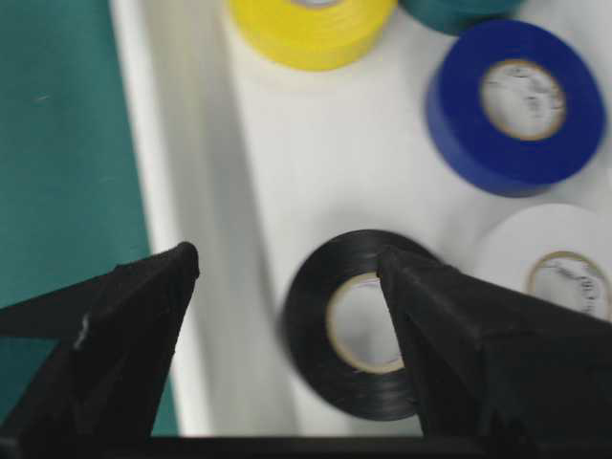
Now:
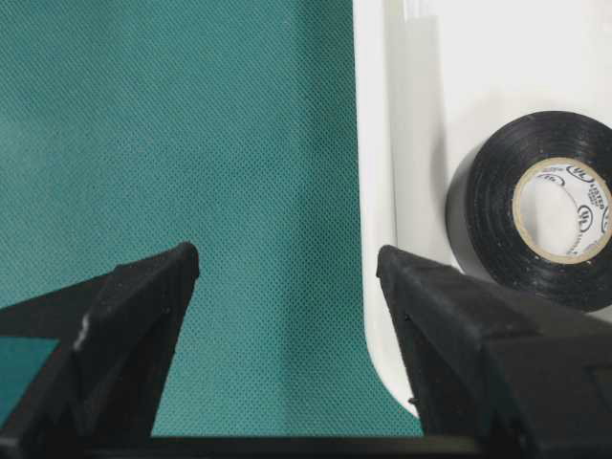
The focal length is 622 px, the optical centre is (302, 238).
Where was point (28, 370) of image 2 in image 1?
on the gripper
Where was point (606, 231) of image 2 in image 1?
hidden
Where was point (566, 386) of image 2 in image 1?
on the gripper
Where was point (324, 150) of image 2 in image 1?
hidden
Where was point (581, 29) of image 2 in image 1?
[386, 140]
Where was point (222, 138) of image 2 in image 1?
hidden
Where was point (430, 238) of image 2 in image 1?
[268, 362]
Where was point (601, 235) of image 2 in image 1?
hidden
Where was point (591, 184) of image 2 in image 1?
hidden
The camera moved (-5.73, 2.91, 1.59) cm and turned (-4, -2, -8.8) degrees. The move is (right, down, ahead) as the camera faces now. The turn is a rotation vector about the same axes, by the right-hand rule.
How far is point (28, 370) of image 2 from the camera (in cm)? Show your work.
Same point in image 1: it moves with the camera, so can't triangulate
Estimated depth: about 7.9 cm
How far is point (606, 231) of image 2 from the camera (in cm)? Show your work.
Same point in image 1: hidden, so can't triangulate
Estimated depth: about 21.7 cm
